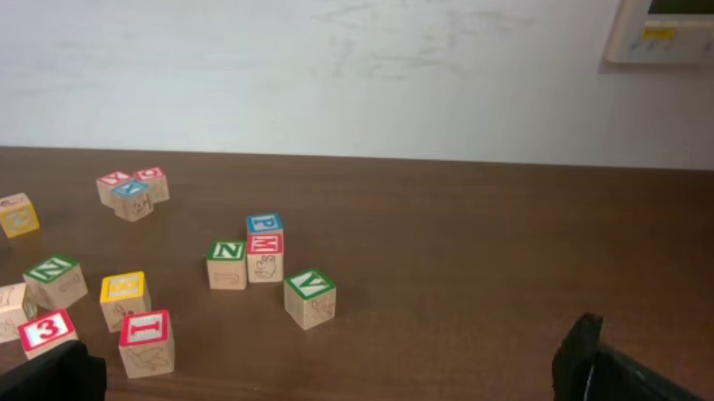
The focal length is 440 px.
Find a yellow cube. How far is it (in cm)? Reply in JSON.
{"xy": [15, 208], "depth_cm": 43.3}
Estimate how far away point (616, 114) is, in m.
0.57
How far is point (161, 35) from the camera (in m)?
0.56
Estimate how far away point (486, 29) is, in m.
0.53
